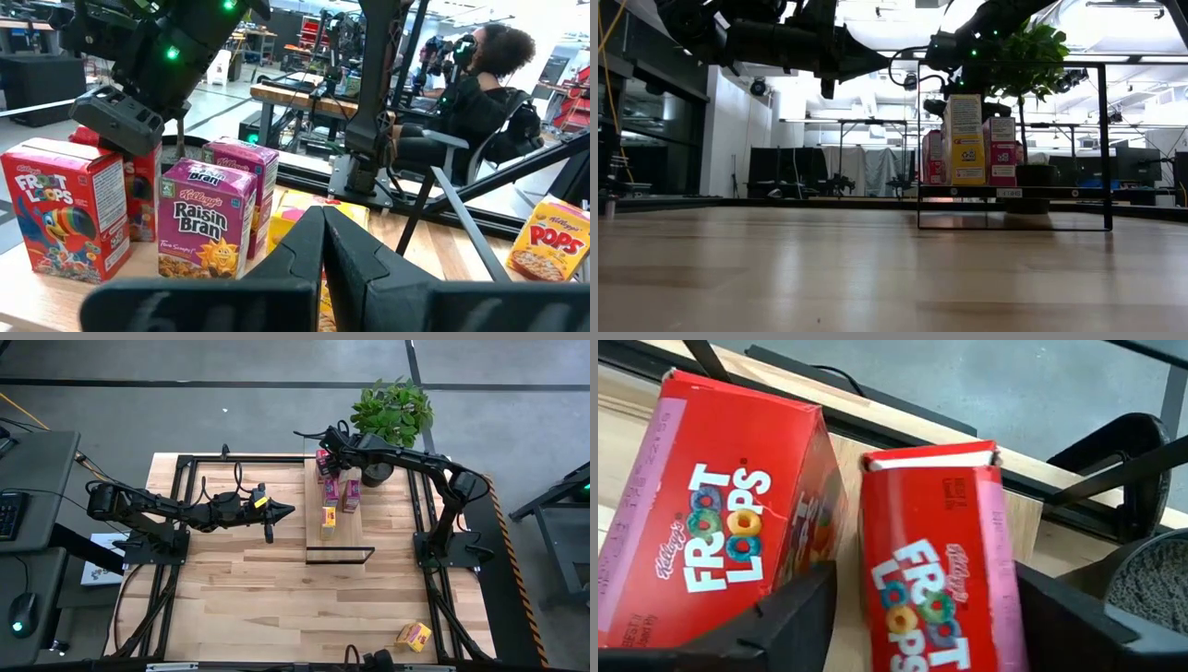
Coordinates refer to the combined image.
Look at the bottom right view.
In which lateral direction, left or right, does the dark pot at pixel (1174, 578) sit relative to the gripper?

right

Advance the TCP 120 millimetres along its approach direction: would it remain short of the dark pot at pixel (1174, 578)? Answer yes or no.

No

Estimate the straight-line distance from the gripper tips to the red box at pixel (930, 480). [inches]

1.4

